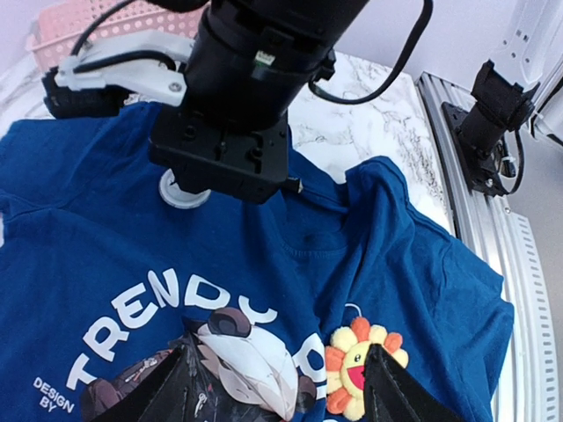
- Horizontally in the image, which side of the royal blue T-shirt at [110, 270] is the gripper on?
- right
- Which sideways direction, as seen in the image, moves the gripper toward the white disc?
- left
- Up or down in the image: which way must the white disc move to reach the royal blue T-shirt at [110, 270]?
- down
